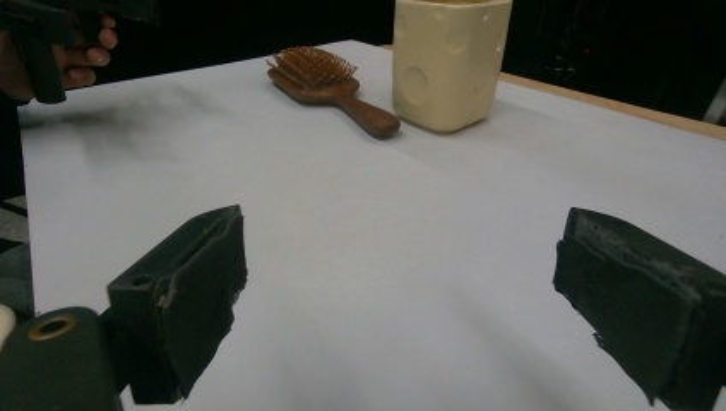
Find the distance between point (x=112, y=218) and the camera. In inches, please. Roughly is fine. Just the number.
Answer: 10
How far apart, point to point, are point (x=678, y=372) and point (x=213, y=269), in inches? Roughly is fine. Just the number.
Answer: 3
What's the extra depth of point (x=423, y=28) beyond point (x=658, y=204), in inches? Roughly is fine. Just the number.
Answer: 2
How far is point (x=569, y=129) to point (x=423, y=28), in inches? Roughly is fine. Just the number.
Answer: 7
